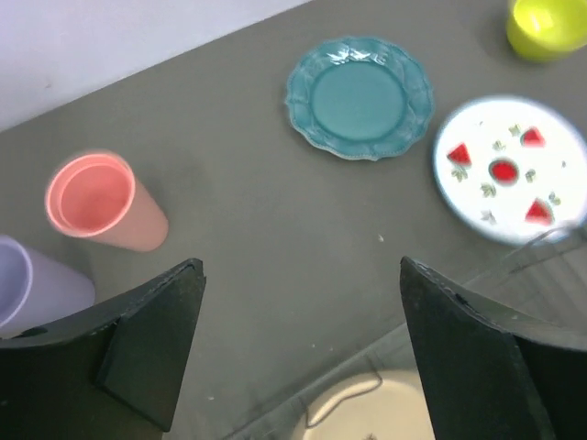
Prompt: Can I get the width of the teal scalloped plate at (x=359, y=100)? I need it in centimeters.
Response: 20.4 centimeters

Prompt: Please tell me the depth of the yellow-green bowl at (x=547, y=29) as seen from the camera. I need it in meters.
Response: Depth: 0.524 meters.

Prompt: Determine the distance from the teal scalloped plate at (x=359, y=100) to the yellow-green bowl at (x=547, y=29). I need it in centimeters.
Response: It's about 30.2 centimeters.

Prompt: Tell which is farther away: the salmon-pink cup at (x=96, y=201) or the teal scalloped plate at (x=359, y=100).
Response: The teal scalloped plate is farther.

